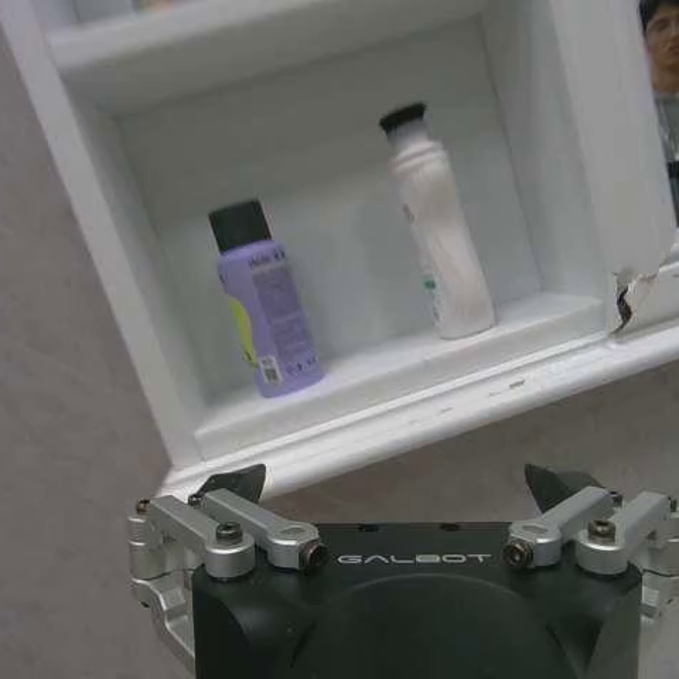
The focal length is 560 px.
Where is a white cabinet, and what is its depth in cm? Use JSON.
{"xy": [338, 426], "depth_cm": 32.3}
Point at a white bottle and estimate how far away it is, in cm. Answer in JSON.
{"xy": [436, 228], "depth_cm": 34.9}
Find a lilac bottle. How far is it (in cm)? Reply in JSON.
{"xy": [263, 303], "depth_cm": 33.4}
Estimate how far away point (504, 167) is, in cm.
41.7
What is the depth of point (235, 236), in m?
0.333
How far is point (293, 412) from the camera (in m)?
0.328
